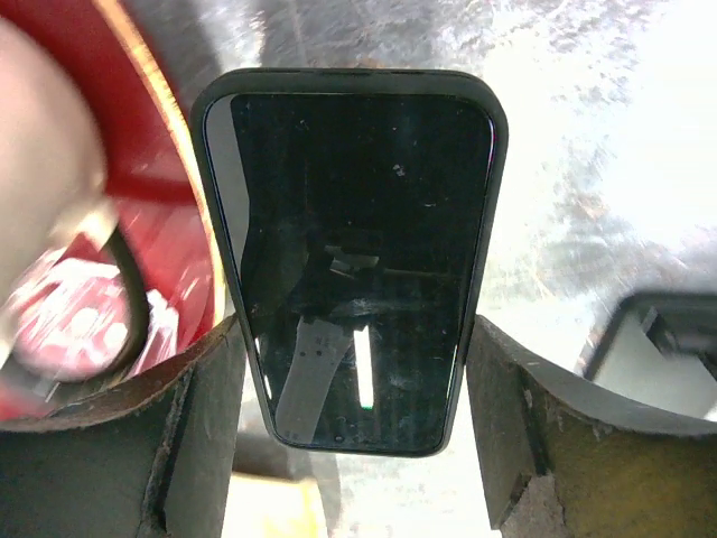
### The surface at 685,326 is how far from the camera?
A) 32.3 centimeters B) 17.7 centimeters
B)

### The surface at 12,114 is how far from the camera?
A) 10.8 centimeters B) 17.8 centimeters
A)

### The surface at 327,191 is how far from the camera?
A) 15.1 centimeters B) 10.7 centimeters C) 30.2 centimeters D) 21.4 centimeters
B)

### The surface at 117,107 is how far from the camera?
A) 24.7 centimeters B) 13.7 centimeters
B)

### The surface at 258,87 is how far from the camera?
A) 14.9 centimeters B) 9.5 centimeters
B)

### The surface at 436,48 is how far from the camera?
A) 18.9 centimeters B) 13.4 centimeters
B)

